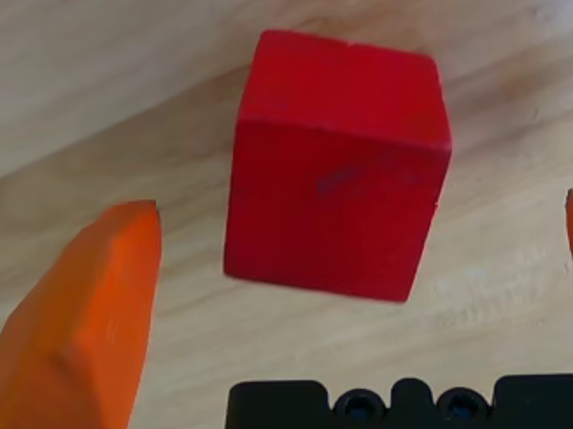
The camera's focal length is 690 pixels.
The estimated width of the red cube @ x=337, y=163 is 3.9 centimetres.
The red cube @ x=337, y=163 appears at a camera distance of 12.7 centimetres.
